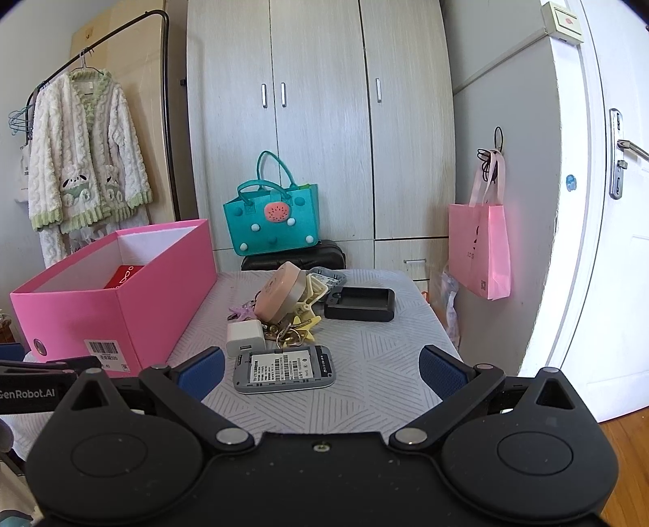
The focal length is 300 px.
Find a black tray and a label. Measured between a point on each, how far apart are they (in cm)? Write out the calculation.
Black tray: at (361, 304), depth ≈ 41.0 cm
Label: at (284, 369), depth ≈ 29.2 cm
Difference across the image ≈ 10.8 cm
Depth difference = 41.0 - 29.2 = 11.8 cm
Straight-line distance = √(difference across the image² + depth difference²) = √(10.8² + 11.8²) = 16.0 cm
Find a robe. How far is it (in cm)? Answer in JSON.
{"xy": [81, 162], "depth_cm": 80.9}
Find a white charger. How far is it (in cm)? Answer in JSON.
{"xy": [246, 339], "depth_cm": 32.3}
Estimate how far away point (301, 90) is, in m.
0.985
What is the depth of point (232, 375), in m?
0.284
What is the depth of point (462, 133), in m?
1.027
